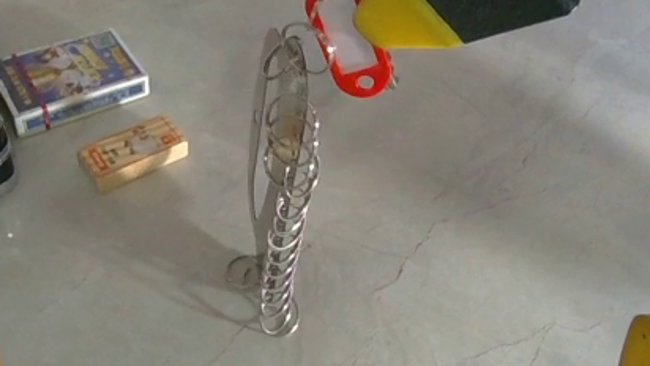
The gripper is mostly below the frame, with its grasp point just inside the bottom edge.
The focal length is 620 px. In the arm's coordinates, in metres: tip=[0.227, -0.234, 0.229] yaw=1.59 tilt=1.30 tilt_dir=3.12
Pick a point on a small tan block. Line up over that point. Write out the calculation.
Small tan block: at (130, 153)
Where the gripper would land: below the image
Gap right in the image ≈ -0.077 m
Gap up in the image ≈ 0.219 m
Image right, in the arm's axes = (cos(yaw), sin(yaw)) = (cos(1.59), sin(1.59)) = (-0.019, 1.000)
Image up, in the arm's axes = (-sin(yaw), cos(yaw)) = (-1.000, -0.019)
Move = gap right * image right + gap up * image up = -0.077 * (-0.019, 1.000) + 0.219 * (-1.000, -0.019) = (-0.218, -0.081) m
Goal = tip + move = (0.227, -0.234) + (-0.218, -0.081) = (0.009, -0.315) m
Distance to move = sqrt((-0.218)^2 + (-0.081)^2) = 0.233 m
Lined up before the move (within 0.02 m)? 0.233 >= 0.02, so no
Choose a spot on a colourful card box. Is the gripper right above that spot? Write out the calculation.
Colourful card box: at (67, 78)
Where the gripper would land: below the image
Gap right in the image ≈ -0.128 m
Gap up in the image ≈ 0.274 m
Image right, in the arm's axes = (cos(yaw), sin(yaw)) = (cos(1.59), sin(1.59)) = (-0.019, 1.000)
Image up, in the arm's axes = (-sin(yaw), cos(yaw)) = (-1.000, -0.019)
Move = gap right * image right + gap up * image up = -0.128 * (-0.019, 1.000) + 0.274 * (-1.000, -0.019) = (-0.272, -0.133) m
Goal = tip + move = (0.227, -0.234) + (-0.272, -0.133) = (-0.045, -0.367) m
Distance to move = sqrt((-0.272)^2 + (-0.133)^2) = 0.303 m
Lined up (within 0.02 m)? 0.303 >= 0.02, so no
